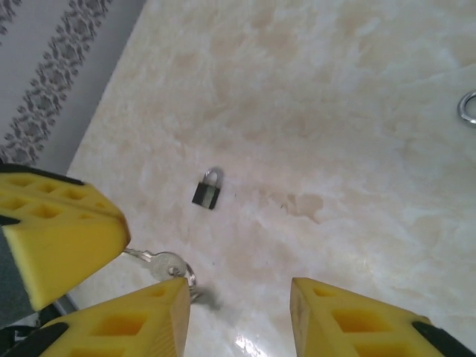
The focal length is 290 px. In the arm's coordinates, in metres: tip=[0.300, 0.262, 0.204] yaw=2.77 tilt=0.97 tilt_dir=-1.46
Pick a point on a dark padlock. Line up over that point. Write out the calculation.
Dark padlock: pixel (209, 190)
Spot straight below the gripper: (367, 292)
Offset right in the image ≈ -0.164 m
Offset up in the image ≈ 0.120 m
Image right, in the arm's axes = (cos(yaw), sin(yaw)) = (cos(2.77), sin(2.77)) = (-0.932, 0.363)
Image up, in the arm's axes = (-sin(yaw), cos(yaw)) = (-0.363, -0.932)
Move = offset right * image right + offset up * image up = -0.164 * (-0.932, 0.363) + 0.120 * (-0.363, -0.932) = (0.109, -0.171) m
Target = tip + move = (0.300, 0.262) + (0.109, -0.171) = (0.409, 0.091) m
Distance to move = sqrt(0.109^2 + (-0.171)^2) = 0.203 m
Lined up to begin with (within 0.02 m)? 0.203 >= 0.02, so no
